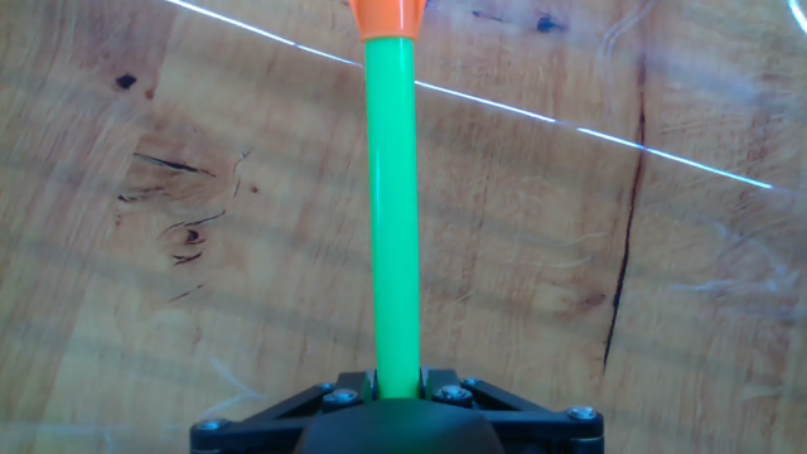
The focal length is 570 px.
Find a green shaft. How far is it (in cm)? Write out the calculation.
Pixel: (387, 58)
Endpoints: (370, 219), (416, 217)
Size in pixels = sqrt((416 - 370)^2 + (219 - 217)^2) = 46 px
Physical size ≈ 1.1 cm
Distance from the camera = focal length * physical size / size in pixels = 570 * 1.1 / 46 = 13.6 cm
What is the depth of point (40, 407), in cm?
28.0
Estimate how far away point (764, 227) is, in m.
0.330
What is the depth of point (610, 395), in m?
0.310
